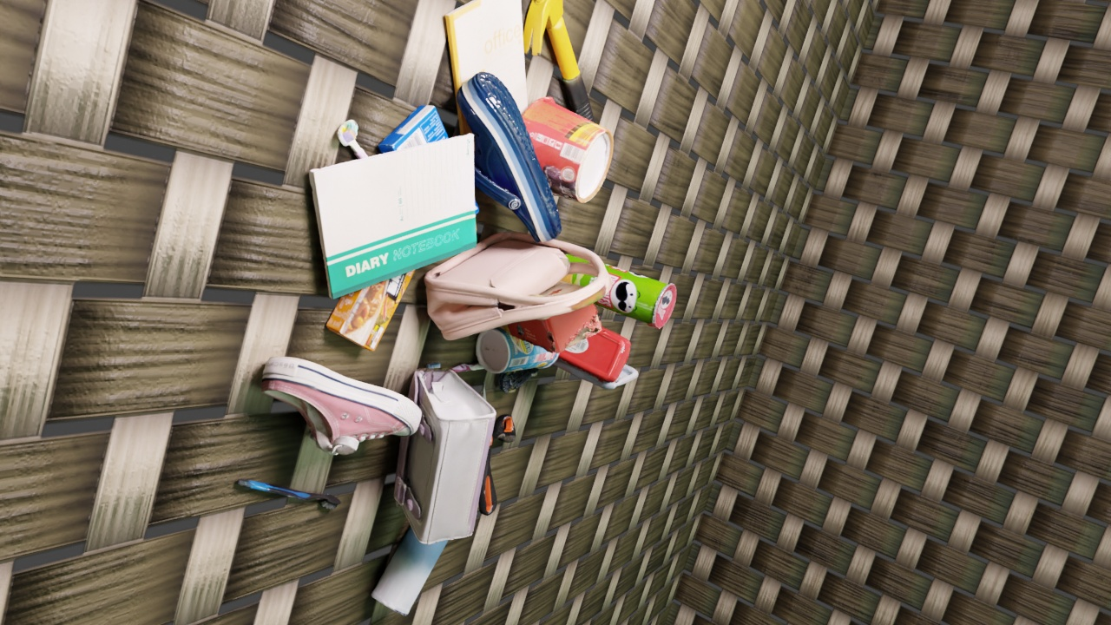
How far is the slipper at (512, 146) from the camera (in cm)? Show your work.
Edge pixels: (475, 74), (541, 241)
Real span parallel to the image plane ~ 23.4 cm
Span in pixels = sqrt((541 - 475)**2 + (241 - 74)**2) = 180 px
Focal length ~ 800 px
Depth = focal length * real span / span in pixels = 800 * 23.4 / 180 = 104.0 cm
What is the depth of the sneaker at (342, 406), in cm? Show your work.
Edge pixels: (262, 376), (417, 431)
Real span parallel to the image plane ~ 19.2 cm
Span in pixels = sqrt((417 - 262)**2 + (431 - 376)**2) = 164 px
Depth = focal length * real span / span in pixels = 800 * 19.2 / 164 = 93.7 cm
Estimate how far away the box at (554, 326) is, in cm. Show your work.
Edge pixels: (533, 344), (601, 288)
Real span parallel to the image plane ~ 12.5 cm
Span in pixels = sqrt((601 - 533)**2 + (344 - 288)**2) = 88 px
Depth = focal length * real span / span in pixels = 800 * 12.5 / 88 = 113.6 cm
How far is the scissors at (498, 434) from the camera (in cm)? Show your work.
Edge pixels: (507, 413), (486, 515)
Real span parallel to the image plane ~ 16.8 cm
Span in pixels = sqrt((507 - 486)**2 + (515 - 413)**2) = 104 px
Depth = focal length * real span / span in pixels = 800 * 16.8 / 104 = 129.2 cm
